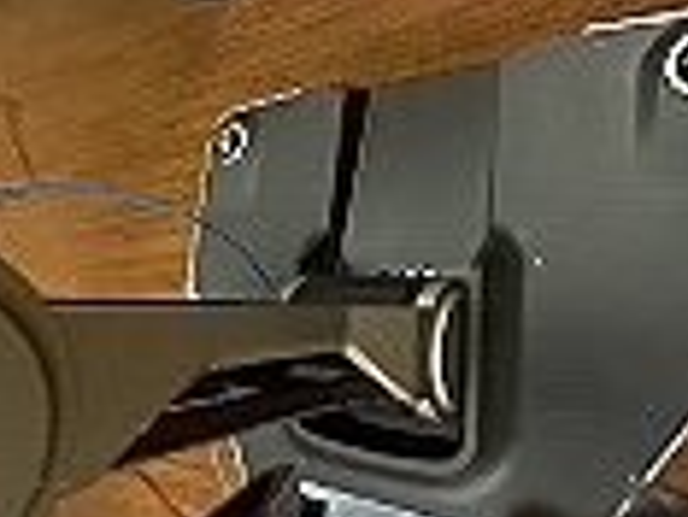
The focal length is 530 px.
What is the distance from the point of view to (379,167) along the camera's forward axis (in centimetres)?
62.5

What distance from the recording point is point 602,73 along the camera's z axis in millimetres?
452

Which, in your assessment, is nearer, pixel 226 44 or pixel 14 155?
pixel 226 44

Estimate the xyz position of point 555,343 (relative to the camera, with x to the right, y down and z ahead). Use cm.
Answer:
(17.8, 7.2, 43.5)

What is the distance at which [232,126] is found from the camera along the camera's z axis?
708 mm

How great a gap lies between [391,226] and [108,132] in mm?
852

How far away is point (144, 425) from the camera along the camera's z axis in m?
0.232

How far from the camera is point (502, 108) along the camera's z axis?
1.651 feet

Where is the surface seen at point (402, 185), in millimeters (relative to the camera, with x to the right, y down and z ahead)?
(67, -84, 599)

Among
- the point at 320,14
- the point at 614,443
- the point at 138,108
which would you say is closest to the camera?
the point at 614,443

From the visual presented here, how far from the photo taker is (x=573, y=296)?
0.435 metres

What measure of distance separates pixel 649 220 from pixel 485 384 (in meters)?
0.191

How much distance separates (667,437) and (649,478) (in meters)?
0.034

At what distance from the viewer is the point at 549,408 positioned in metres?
0.428

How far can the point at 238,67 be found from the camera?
100.9cm

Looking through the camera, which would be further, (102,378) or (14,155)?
(14,155)

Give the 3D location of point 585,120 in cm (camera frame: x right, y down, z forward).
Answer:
(21.3, -12.2, 45.5)

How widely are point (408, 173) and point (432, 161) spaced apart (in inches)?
1.20

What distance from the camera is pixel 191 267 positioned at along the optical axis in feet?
2.351

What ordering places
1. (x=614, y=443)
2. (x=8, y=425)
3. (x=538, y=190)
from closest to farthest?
(x=8, y=425), (x=614, y=443), (x=538, y=190)

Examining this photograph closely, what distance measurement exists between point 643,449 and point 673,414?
35 mm

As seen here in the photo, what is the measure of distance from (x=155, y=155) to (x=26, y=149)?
503mm

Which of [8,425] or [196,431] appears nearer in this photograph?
[8,425]
